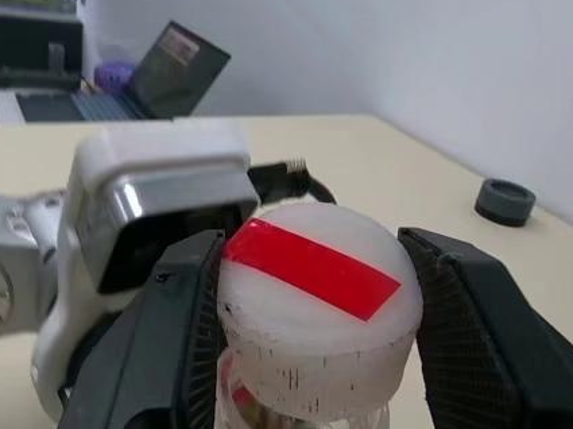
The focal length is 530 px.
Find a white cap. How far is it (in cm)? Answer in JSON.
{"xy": [322, 356], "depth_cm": 7.9}
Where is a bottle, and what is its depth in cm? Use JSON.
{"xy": [320, 304], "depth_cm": 8.4}
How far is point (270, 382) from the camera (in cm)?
8.4
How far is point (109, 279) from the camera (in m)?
0.14
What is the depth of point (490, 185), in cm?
66.8
